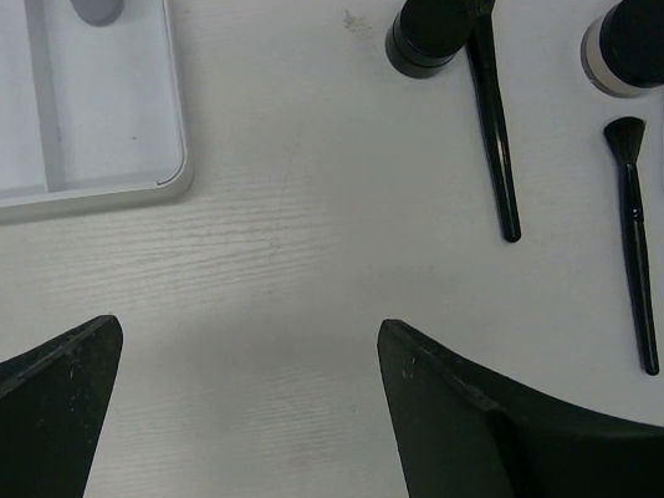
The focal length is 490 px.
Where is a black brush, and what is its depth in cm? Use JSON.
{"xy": [624, 133], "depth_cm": 32.3}
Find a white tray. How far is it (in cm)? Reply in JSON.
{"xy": [19, 111], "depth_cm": 30.4}
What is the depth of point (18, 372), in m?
0.097
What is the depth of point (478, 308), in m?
0.322
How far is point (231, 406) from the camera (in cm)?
31.1
